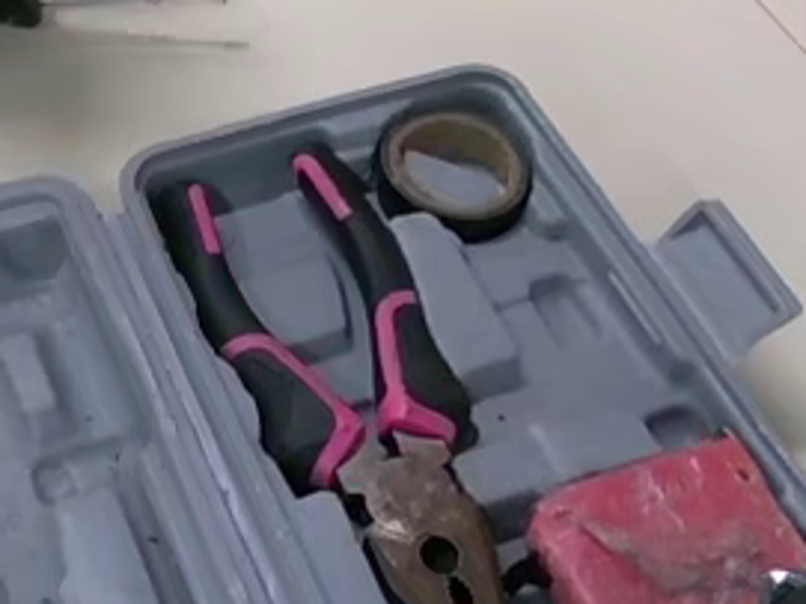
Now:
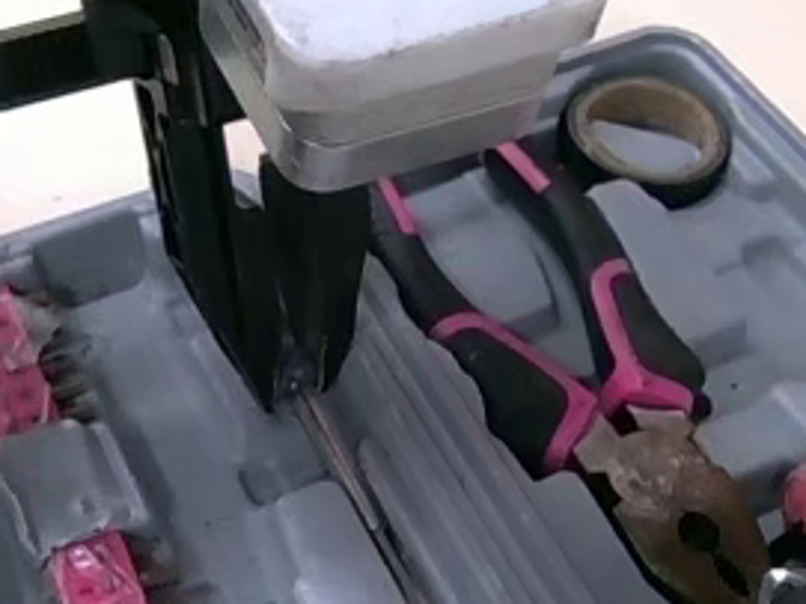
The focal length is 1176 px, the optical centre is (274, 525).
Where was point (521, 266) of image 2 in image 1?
[321, 289]
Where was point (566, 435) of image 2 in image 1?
[331, 457]
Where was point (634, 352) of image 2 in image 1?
[404, 381]
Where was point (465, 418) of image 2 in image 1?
[239, 435]
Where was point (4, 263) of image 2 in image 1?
out of view
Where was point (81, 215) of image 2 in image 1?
out of view
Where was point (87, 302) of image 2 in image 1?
out of view
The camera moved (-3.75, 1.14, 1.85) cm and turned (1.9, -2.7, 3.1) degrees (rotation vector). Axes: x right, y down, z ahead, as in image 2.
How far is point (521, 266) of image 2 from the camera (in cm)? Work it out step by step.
In image 1: (321, 289)
Lens distortion: small
Without the rotation = (321, 289) rotated by (-1.9, 2.7, -3.1) degrees = (364, 325)
Shift in x = 364 − 521 = -157 px
Pixels from centre = 364 − 274 = 90 px
Depth = (focal length × move right − pixels from centre × move ahead) ÷ shift = (1176 × (-3.75) − 90 × 1.85) ÷ (-157) = (-4410 − 166.5) ÷ (-157) = -4576.5 ÷ (-157) = 29.1 cm
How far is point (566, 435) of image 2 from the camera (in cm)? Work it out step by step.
In image 1: (331, 457)
Lens distortion: small
Without the rotation = (331, 457) rotated by (-1.9, 2.7, -3.1) degrees = (384, 491)
Shift in x = 384 − 566 = -182 px
Pixels from centre = 384 − 274 = 110 px
Depth = (focal length × move right − pixels from centre × move ahead) ÷ shift = (1176 × (-3.75) − 110 × 1.85) ÷ (-182) = (-4410 − 203.5) ÷ (-182) = -4613.5 ÷ (-182) = 25.3 cm
